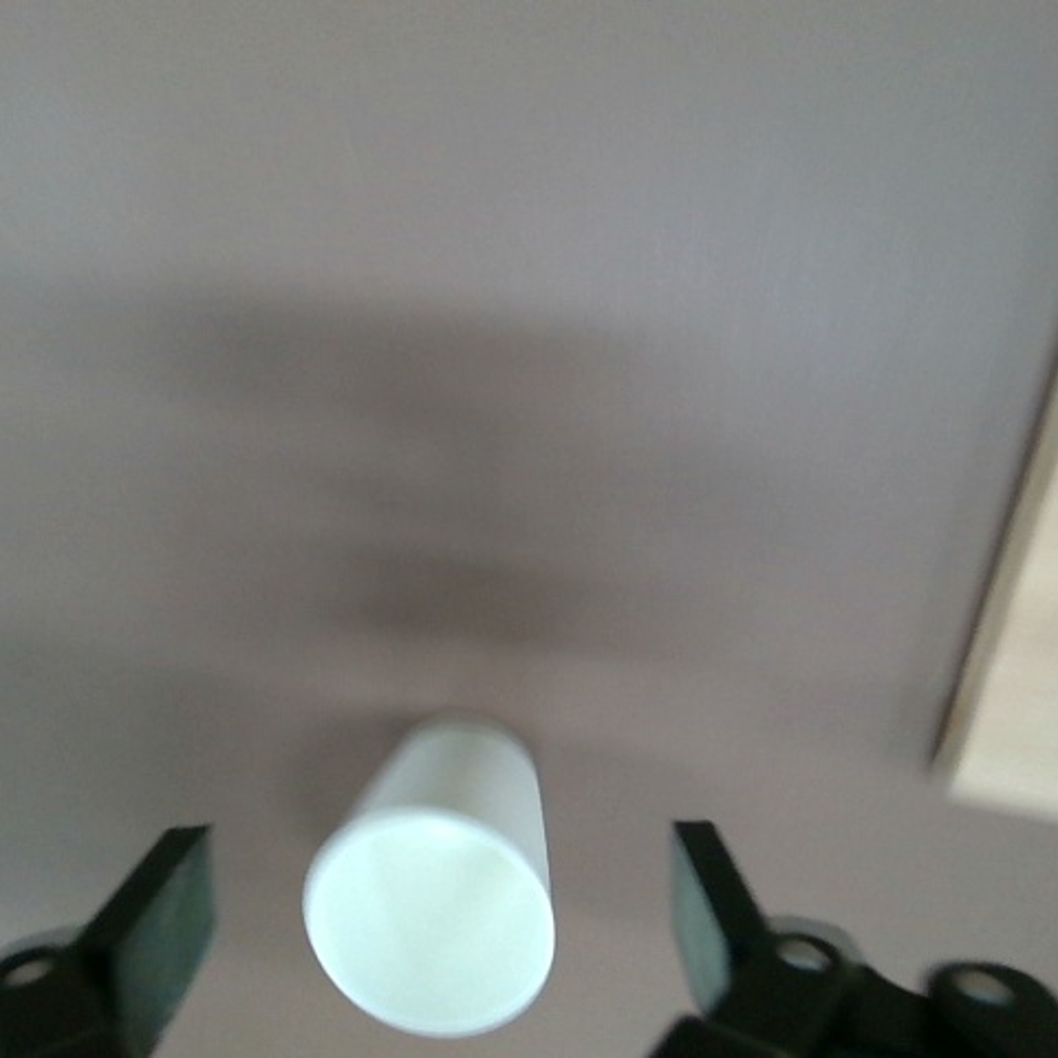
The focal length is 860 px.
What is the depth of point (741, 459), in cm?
28.1
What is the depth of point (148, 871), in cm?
13.2
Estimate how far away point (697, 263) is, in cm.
26.7
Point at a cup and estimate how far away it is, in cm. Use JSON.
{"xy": [477, 964], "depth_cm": 26.7}
